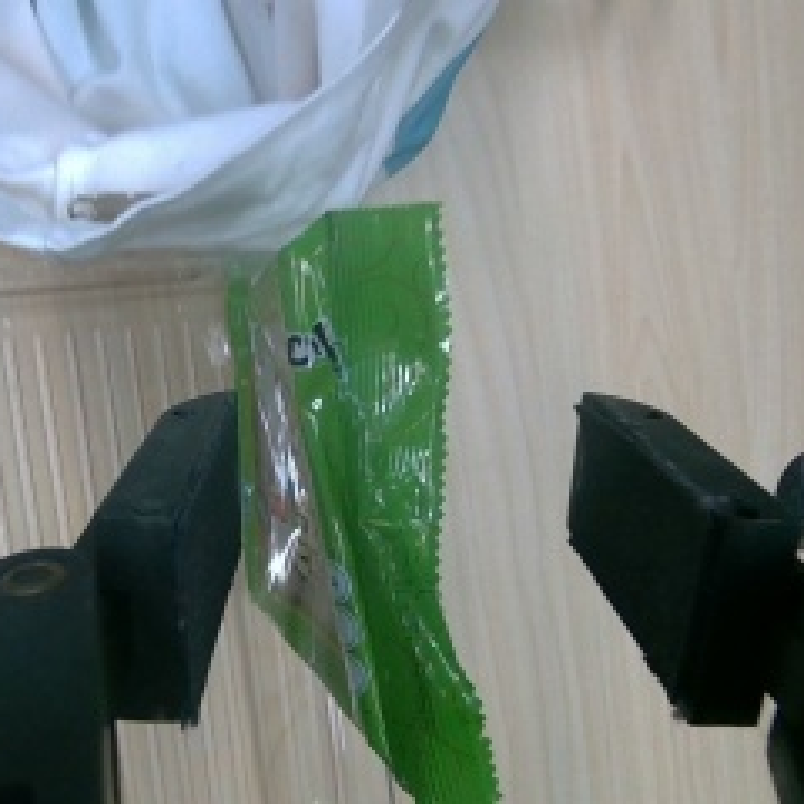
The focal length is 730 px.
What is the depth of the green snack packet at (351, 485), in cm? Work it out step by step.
Real span ~ 10.1 cm
Edge pixels: (324, 220), (379, 753)
Span in pixels = sqrt((379 - 324)**2 + (753 - 220)**2) = 536 px
Distance from the camera = focal length * real span / span in pixels = 730 * 10.1 / 536 = 13.8 cm
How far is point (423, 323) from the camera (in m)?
0.136
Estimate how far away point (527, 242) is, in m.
0.303
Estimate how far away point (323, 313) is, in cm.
13.9
